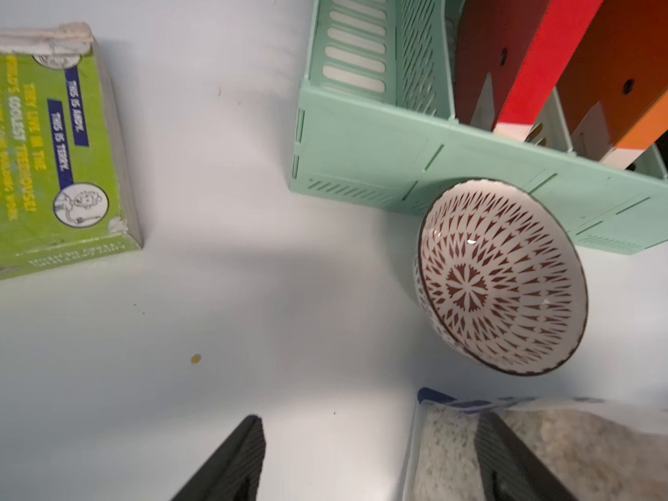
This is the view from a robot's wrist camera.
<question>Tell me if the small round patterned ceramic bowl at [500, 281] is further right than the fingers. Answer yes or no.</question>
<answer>yes</answer>
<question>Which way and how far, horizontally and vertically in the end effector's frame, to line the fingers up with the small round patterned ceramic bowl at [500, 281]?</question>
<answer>Move 9.5 cm right and 4.1 cm down.</answer>
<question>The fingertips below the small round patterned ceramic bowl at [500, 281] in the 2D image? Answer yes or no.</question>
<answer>Yes.</answer>
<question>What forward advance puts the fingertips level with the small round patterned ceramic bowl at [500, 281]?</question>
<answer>12.9 cm along the approach axis.</answer>
